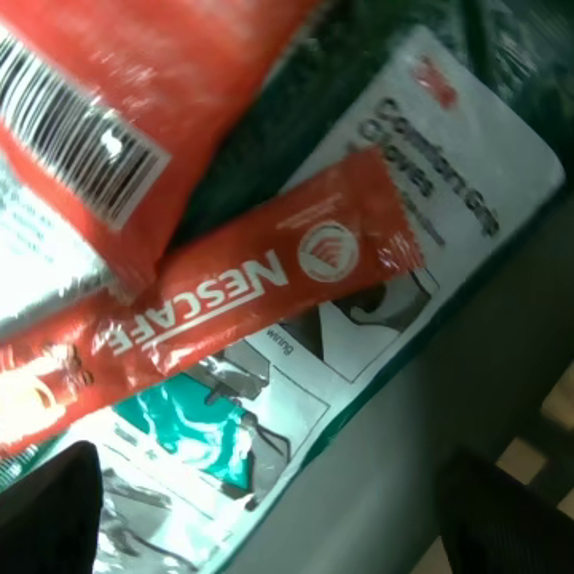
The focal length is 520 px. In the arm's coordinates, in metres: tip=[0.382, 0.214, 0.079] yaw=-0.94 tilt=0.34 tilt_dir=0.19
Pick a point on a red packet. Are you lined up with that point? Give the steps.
Red packet: at (322, 244)
Spot straight below the gripper: (235, 386)
Gap right in the image ≈ 0.021 m
Gap up in the image ≈ 0.039 m
Image right, in the arm's axes = (cos(yaw), sin(yaw)) = (cos(-0.94), sin(-0.94)) = (0.590, -0.808)
Image up, in the arm's axes = (-sin(yaw), cos(yaw)) = (0.808, 0.590)
Move = gap right × image right + gap up × image up = 0.021 × (0.590, -0.808) + 0.039 × (0.808, 0.590) = (0.044, 0.006) m
Target = tip + move = (0.382, 0.214) + (0.044, 0.006) = (0.426, 0.220) m
Length of the move = √(0.044² + 0.006²) = 0.044 m
Lined up (within 0.02 m)? 0.044 ≥ 0.02, so no
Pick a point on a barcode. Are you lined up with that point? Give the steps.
Barcode: at (93, 150)
Spot straight below the gripper: (235, 386)
Gap right in the image ≈ -0.032 m
Gap up in the image ≈ 0.059 m
Image right, in the arm's axes = (cos(yaw), sin(yaw)) = (cos(-0.94), sin(-0.94)) = (0.590, -0.808)
Image up, in the arm's axes = (-sin(yaw), cos(yaw)) = (0.808, 0.590)
Move = gap right × image right + gap up × image up = -0.032 × (0.590, -0.808) + 0.059 × (0.808, 0.590) = (0.029, 0.061) m
Target = tip + move = (0.382, 0.214) + (0.029, 0.061) = (0.411, 0.275) m
Length of the move = √(0.029² + 0.061²) = 0.068 m
Lined up (within 0.02 m)? 0.068 ≥ 0.02, so no
